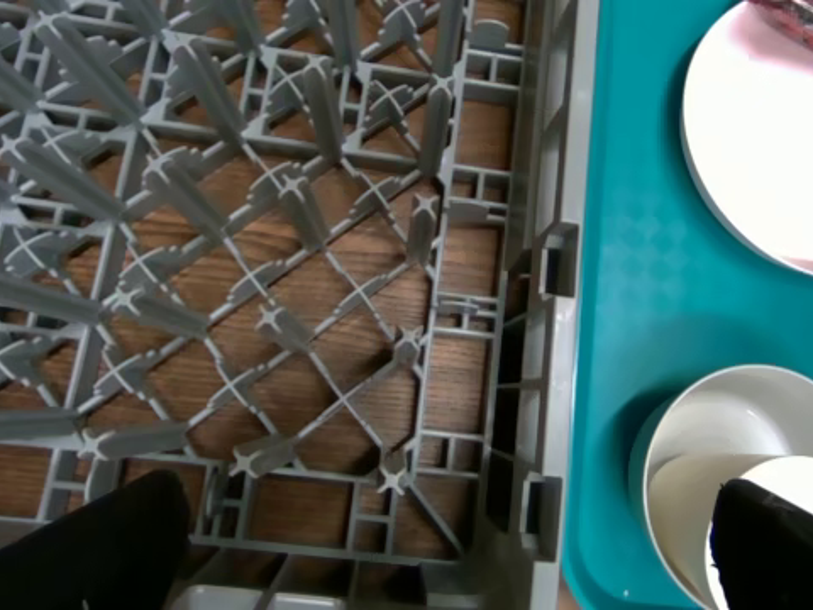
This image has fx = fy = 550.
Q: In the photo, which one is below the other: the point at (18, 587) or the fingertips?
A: In the photo, the point at (18, 587) is below the fingertips.
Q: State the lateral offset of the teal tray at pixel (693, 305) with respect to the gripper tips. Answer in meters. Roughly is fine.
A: Maybe 0.14m to the right.
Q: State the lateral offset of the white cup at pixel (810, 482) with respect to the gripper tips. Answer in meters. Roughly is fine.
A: Maybe 0.14m to the right.
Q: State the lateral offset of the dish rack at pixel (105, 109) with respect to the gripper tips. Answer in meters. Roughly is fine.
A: Maybe 0.17m to the left.
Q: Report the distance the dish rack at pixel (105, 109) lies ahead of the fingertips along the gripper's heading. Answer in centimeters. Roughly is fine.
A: 21cm or so.
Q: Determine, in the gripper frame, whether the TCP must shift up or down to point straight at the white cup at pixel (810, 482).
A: It's down in the gripper's frame.
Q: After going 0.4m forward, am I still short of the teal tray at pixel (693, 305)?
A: no
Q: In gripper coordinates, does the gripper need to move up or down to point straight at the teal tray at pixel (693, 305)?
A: You'd move down.
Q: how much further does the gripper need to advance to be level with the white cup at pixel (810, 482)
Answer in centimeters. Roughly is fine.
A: Approximately 9cm.
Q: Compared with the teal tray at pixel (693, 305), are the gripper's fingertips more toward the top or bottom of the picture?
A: The gripper's fingertips are nearer the bottom of the picture than the teal tray at pixel (693, 305).
